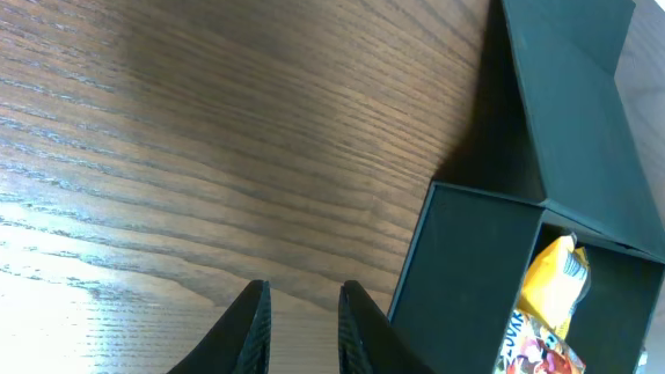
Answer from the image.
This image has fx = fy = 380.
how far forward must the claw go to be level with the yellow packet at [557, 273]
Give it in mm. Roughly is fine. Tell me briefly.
Roughly 147 millimetres.
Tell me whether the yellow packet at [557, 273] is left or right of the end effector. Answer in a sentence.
I'm going with right.
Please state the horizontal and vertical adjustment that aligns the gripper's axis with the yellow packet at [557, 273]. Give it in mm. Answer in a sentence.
Move the gripper 193 millimetres right and 125 millimetres down.
